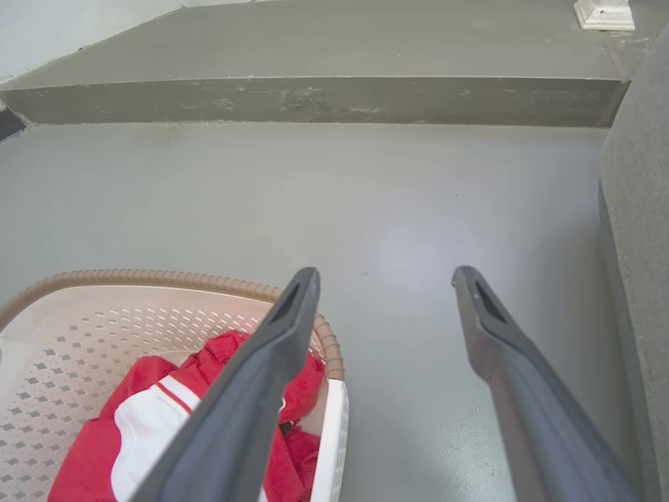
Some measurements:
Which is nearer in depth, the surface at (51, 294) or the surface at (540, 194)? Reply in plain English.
The surface at (51, 294).
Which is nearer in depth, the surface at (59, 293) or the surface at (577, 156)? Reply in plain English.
The surface at (59, 293).
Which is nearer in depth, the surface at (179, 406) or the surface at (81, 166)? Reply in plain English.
The surface at (179, 406).
